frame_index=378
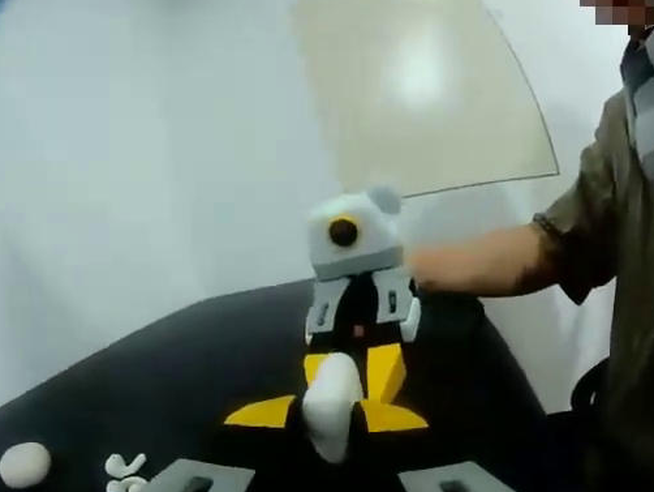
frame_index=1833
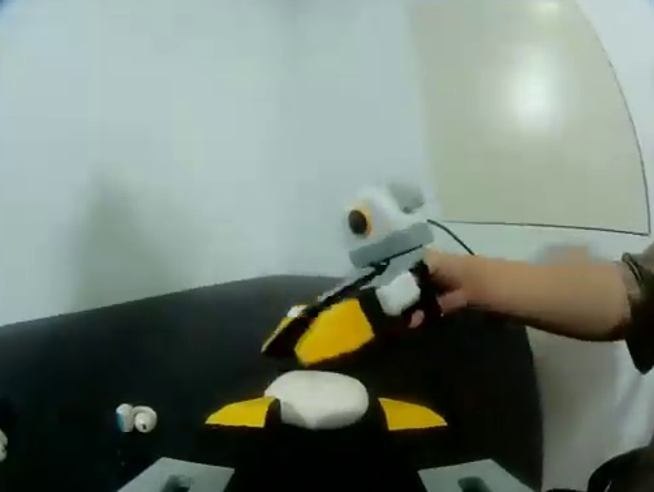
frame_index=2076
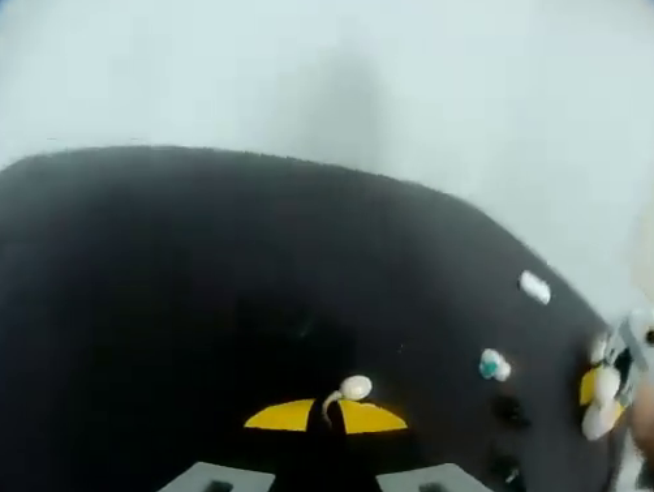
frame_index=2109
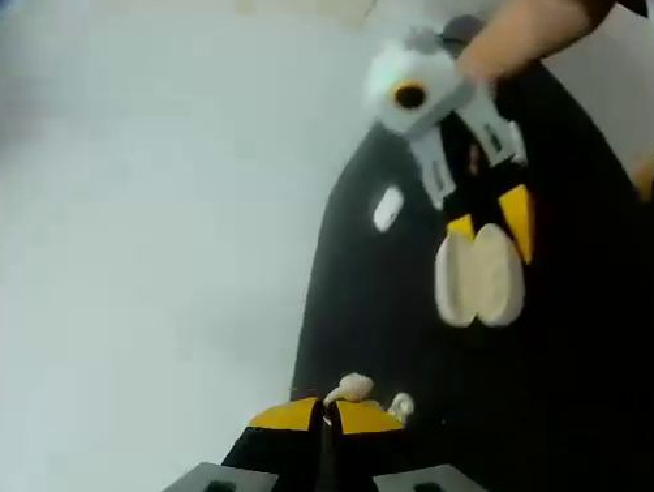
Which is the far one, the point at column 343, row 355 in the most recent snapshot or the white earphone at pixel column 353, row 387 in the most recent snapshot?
the point at column 343, row 355 in the most recent snapshot

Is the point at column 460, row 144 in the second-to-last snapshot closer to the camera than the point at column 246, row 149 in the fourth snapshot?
yep

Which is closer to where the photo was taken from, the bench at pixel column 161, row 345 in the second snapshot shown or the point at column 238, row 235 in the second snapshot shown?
the bench at pixel column 161, row 345 in the second snapshot shown

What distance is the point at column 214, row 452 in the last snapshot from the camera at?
47.4 cm

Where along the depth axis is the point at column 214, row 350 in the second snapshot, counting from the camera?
25.6 cm

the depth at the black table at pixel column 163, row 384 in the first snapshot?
23.2 cm

